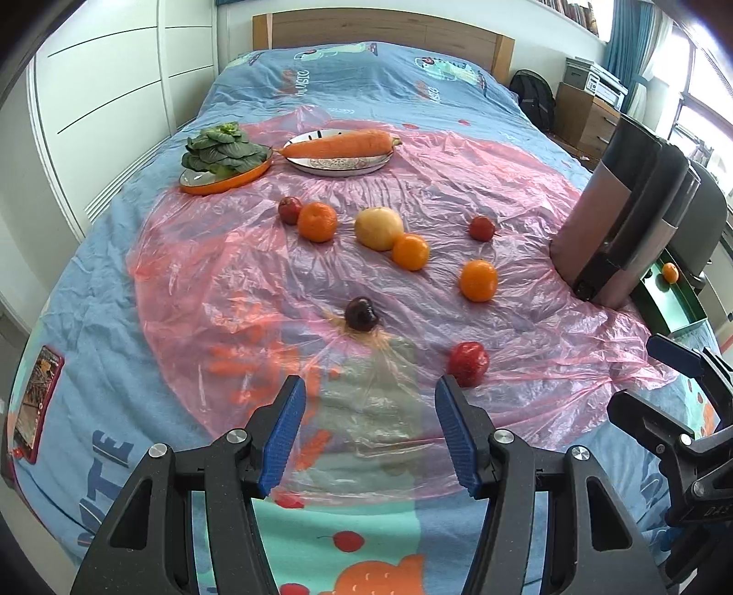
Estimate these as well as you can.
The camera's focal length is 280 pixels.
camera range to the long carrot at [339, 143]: 16 in
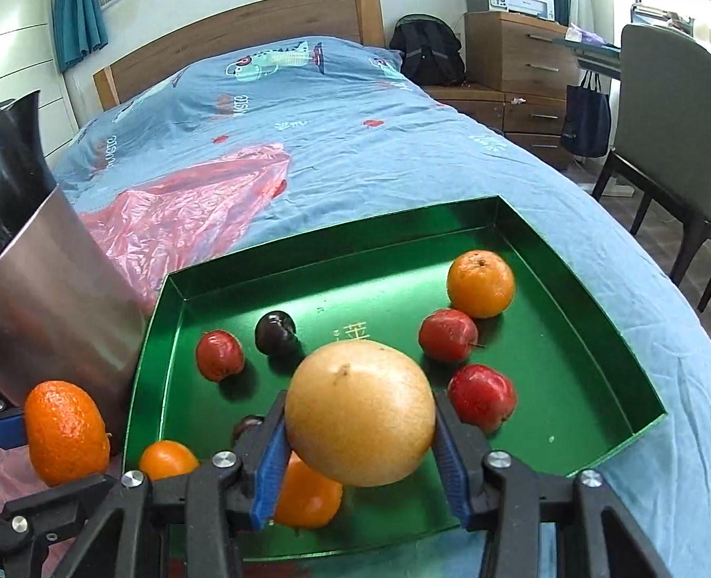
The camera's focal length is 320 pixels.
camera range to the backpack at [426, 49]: 47 in
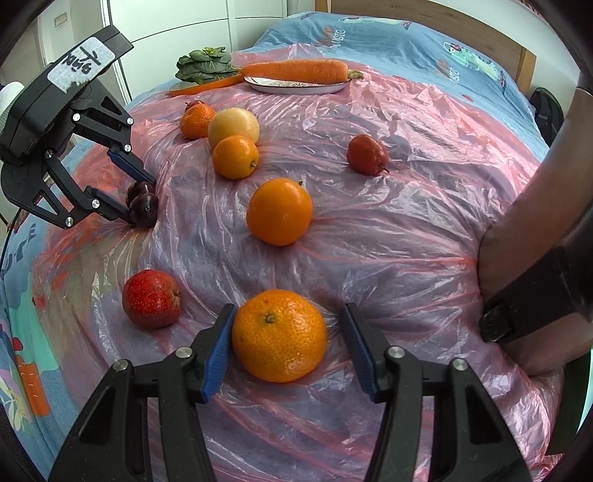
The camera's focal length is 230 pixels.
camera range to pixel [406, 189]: 6 in
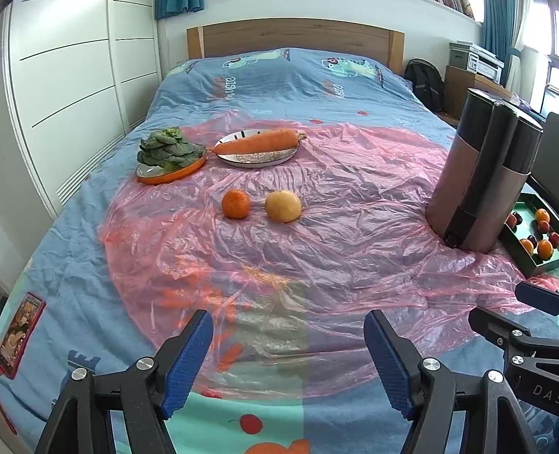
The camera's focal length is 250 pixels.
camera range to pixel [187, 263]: 11 in
